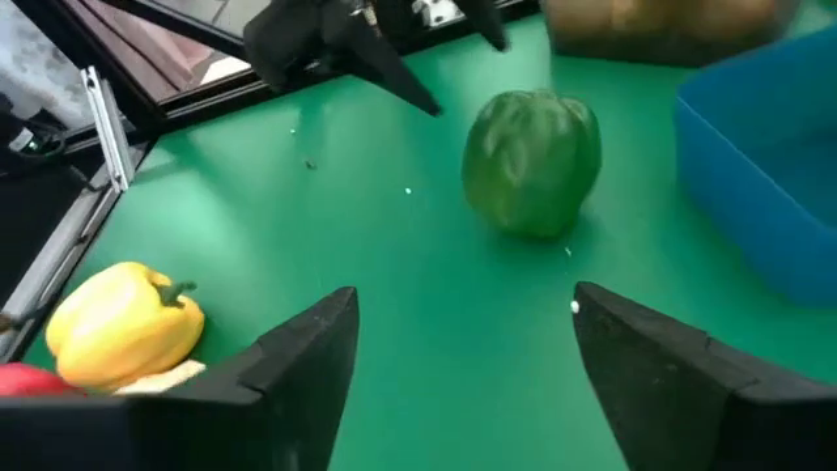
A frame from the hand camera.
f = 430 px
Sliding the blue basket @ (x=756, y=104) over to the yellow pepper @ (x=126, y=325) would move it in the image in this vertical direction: down.
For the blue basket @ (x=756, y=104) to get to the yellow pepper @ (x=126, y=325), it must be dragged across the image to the left.
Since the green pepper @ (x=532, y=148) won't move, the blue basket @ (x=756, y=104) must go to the left in the image to meet it.
